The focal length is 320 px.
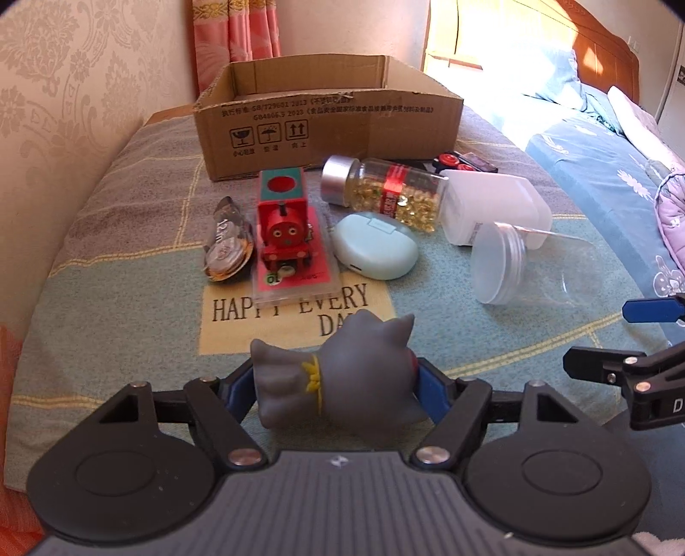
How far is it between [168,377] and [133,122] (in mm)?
462

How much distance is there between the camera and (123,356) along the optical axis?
164 millimetres

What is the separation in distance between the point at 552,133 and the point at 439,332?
3.170 ft

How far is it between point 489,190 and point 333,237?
125 mm

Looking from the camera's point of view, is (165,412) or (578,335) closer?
(165,412)

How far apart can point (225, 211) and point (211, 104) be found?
14.1 cm

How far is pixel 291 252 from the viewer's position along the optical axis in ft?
0.576

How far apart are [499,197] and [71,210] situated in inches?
16.17

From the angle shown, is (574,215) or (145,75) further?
(145,75)

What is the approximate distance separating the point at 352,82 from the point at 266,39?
0.664 meters

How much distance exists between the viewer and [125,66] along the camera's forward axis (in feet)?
1.057

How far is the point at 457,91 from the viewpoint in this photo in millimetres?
1006

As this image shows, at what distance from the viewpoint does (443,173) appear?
23.2cm

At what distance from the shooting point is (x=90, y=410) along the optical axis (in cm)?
13.7

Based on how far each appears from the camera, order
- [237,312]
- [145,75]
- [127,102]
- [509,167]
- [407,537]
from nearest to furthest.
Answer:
[407,537] → [237,312] → [509,167] → [127,102] → [145,75]

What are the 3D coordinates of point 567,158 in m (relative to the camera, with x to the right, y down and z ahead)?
(0.602, -0.343, 0.632)

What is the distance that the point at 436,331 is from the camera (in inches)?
7.31

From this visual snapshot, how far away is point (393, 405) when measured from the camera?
0.121 metres

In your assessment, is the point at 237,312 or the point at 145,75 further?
the point at 145,75

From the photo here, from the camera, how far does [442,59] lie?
3.539 feet

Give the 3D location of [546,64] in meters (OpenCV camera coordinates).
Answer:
(0.981, -1.059, 0.986)

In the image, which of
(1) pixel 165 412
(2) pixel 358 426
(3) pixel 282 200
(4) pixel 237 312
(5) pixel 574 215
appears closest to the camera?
(1) pixel 165 412

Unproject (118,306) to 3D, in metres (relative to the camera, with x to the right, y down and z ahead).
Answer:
(-0.155, 0.013, 0.186)
